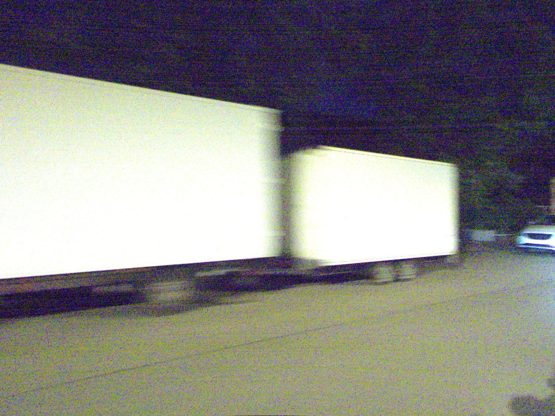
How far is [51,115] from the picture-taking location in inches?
165

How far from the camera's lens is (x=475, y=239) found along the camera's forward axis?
15891mm

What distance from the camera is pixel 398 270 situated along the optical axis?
25.6 ft

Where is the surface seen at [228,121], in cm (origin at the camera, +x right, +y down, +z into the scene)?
(-79, -132, 544)

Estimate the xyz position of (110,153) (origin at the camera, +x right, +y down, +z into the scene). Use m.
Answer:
(-2.25, -0.70, 4.54)

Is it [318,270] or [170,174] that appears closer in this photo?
[170,174]

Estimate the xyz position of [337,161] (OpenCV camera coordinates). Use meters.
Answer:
(1.16, -0.87, 6.65)

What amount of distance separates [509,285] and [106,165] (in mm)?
8008

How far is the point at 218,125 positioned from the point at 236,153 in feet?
1.65

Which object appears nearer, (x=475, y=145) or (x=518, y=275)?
(x=518, y=275)

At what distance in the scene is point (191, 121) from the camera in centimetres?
513

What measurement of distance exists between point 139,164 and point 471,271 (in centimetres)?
837

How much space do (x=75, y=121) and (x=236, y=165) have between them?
7.50 ft

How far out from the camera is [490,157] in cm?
1539

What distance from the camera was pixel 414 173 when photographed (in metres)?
7.92

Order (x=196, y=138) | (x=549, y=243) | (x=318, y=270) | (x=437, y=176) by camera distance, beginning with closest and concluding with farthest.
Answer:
(x=196, y=138) < (x=318, y=270) < (x=437, y=176) < (x=549, y=243)

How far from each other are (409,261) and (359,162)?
2.70 m

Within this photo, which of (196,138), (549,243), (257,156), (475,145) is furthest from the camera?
(475,145)

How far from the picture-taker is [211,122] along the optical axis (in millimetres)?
5295

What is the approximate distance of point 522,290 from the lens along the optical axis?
683 cm

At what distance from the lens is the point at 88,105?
4.38 metres

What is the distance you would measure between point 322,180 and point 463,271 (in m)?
5.00

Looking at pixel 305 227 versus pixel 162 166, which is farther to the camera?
pixel 305 227
